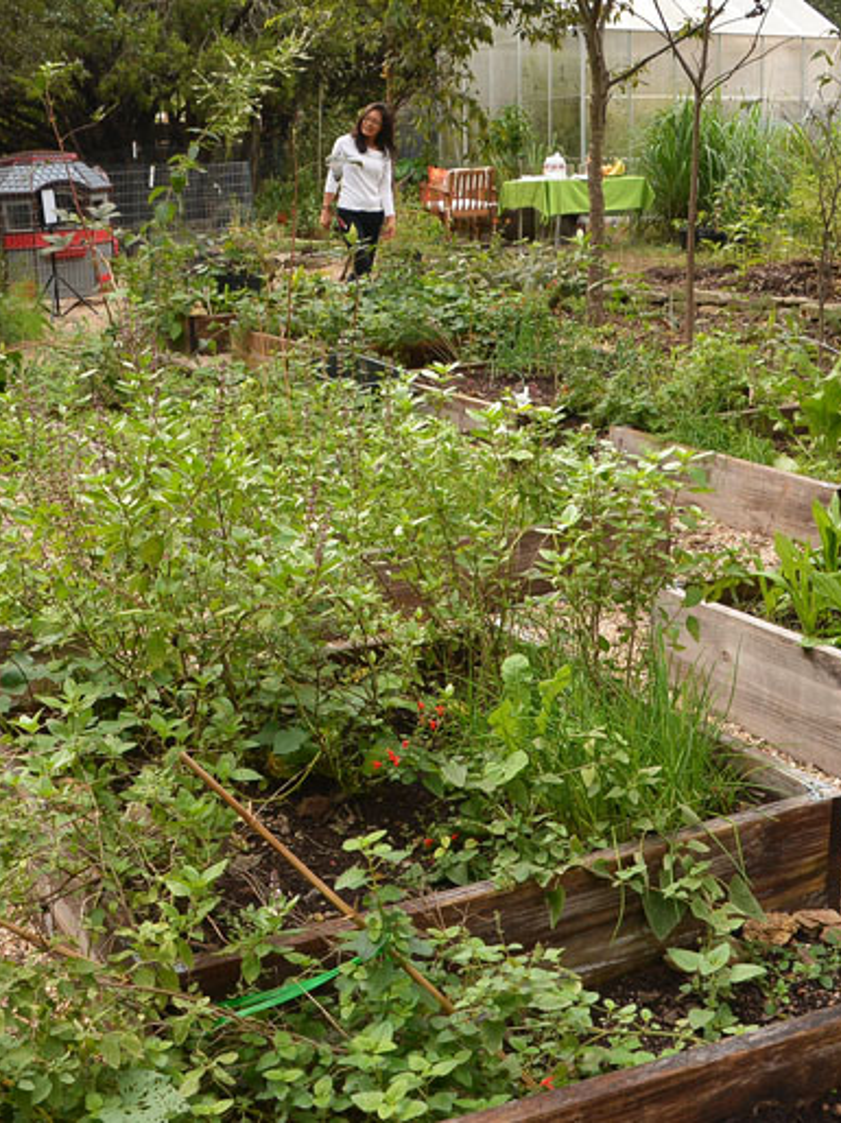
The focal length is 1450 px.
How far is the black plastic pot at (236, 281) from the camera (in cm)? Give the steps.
Endpoints: (214, 281), (264, 280)
Real size ≈ 31.0 cm
Apparent size = √((264 - 214)² + (281 - 280)²) = 50 px
Depth = focal length × real size / apparent size = 1450 × 31.0 / 50 = 899.0 cm
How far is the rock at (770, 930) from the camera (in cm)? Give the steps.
Endpoints: (742, 934), (797, 926)
Real size ≈ 10.1 cm
Apparent size = √((797 - 742)² + (934 - 926)²) = 56 px
Depth = focal length × real size / apparent size = 1450 × 10.1 / 56 = 261.5 cm
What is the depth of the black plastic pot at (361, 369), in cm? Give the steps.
Endpoints: (323, 360), (391, 375)
Real size ≈ 33.8 cm
Apparent size = √((391 - 323)² + (375 - 360)²) = 70 px
Depth = focal length × real size / apparent size = 1450 × 33.8 / 70 = 700.1 cm
